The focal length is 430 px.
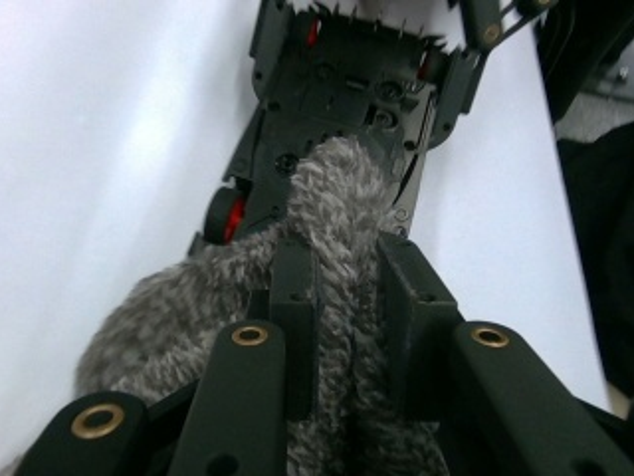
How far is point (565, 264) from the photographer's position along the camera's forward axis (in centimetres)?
18.7

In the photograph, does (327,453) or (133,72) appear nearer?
(327,453)

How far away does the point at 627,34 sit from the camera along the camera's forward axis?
1.159 m

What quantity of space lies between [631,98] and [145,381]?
1.499 m

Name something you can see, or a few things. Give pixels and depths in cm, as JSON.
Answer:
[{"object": "grey fleecy cloth", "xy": [335, 199], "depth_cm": 8.5}]

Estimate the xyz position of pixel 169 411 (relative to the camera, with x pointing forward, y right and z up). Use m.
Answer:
(0.063, -0.022, -0.026)

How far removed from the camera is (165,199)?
6.91 inches

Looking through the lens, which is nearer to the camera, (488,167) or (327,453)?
(327,453)

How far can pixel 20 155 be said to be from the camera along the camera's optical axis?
6.91 inches

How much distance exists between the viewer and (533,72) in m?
0.239

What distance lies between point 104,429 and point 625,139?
1.412ft

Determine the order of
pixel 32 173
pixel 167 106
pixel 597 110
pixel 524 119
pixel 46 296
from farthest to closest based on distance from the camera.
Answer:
pixel 597 110 → pixel 524 119 → pixel 167 106 → pixel 32 173 → pixel 46 296

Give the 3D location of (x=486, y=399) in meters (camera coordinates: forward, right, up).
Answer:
(0.057, 0.022, -0.021)

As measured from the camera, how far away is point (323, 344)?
84mm

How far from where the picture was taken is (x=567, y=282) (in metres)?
0.184

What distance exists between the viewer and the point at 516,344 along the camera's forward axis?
0.067m

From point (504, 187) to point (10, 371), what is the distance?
0.210 metres

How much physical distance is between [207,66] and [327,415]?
18.4 centimetres
